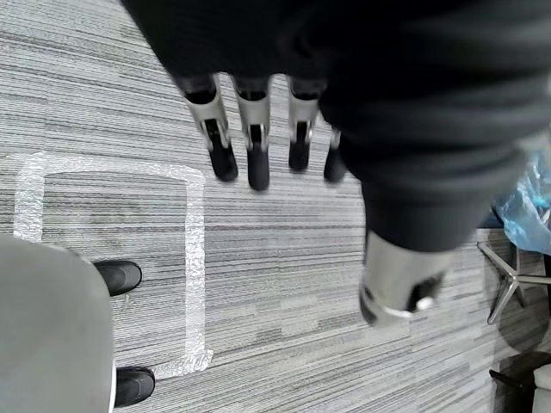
In camera coordinates, point (223, 166) has a depth of 158 mm.
From point (223, 166) to point (171, 351) it is 508 mm.
A string stretched from point (143, 135) to point (202, 367) would measure 503 mm.
The camera is separated from point (143, 135) by 548 mm.
The 3D distance between point (9, 144) and point (305, 57) comes to 619 mm.
As for point (9, 144) and point (413, 236), the farther away is point (9, 144).
In terms of distance to the camera, between point (171, 351) and point (305, 57) the larger belongs to point (171, 351).
The depth of point (202, 367) is 541 mm.
